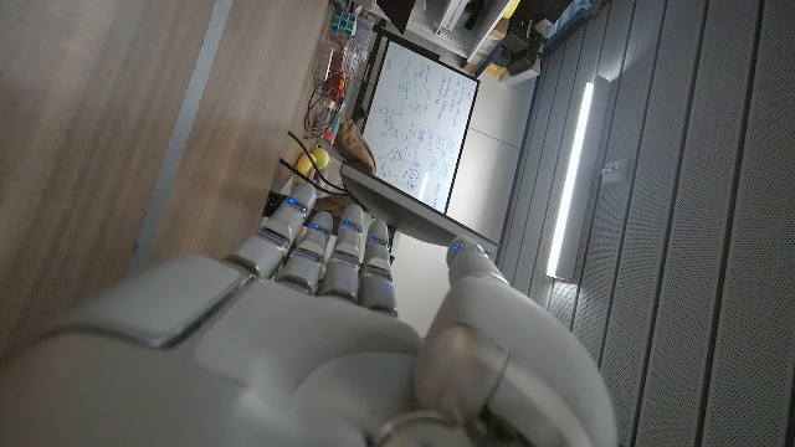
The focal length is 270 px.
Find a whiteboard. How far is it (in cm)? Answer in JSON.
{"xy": [424, 97], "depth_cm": 204.9}
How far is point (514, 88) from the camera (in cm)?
260.1
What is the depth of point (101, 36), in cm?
12.4
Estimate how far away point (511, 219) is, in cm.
241.7
